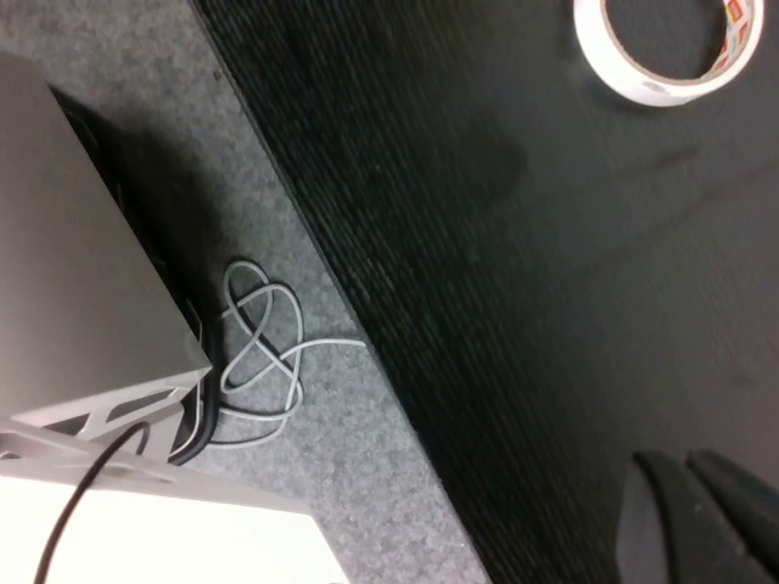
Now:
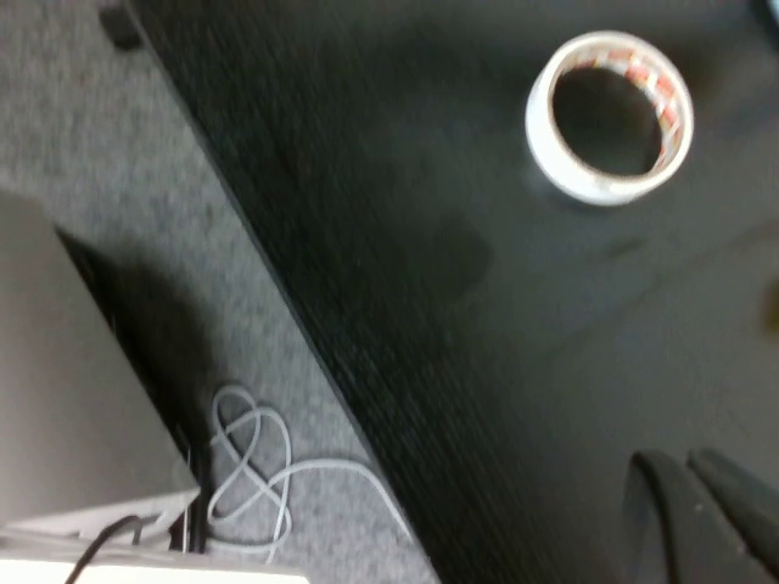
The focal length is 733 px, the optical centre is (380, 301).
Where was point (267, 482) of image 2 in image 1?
[278, 356]
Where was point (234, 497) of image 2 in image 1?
[246, 369]
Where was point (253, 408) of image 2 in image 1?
[265, 283]
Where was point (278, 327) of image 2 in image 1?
[290, 202]
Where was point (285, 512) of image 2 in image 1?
[297, 385]
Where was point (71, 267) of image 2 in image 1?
[73, 133]
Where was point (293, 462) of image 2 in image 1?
[305, 338]
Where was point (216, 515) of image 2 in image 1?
[228, 385]
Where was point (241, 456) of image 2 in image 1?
[253, 331]
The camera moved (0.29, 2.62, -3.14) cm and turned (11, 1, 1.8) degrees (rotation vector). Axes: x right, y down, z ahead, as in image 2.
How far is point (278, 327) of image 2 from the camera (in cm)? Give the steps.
Same point in image 1: (290, 202)
Lens distortion: small
Without the rotation = (290, 202) rotated by (-11, -1, -1.8) degrees = (277, 346)
Shift in y = 346 - 327 = 19 px
Pixels from centre = 346 - 301 = 45 px
Depth = (focal length * move down - pixels from centre * move ahead) / shift = (733 * 2.62 - 45 * (-3.14)) / 19 = (1920.46 - (-141.3)) / 19 = 2061.76 / 19 = 108.5 cm
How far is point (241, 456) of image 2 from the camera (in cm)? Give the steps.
Same point in image 1: (253, 331)
Lens distortion: small
Without the rotation = (253, 331) rotated by (-11, -1, -1.8) degrees = (239, 480)
Shift in y = 480 - 456 = 24 px
Pixels from centre = 480 - 301 = 179 px
Depth = (focal length * move down - pixels from centre * move ahead) / shift = (733 * 2.62 - 179 * (-3.14)) / 24 = (1920.46 - (-562.06)) / 24 = 2482.52 / 24 = 103.4 cm
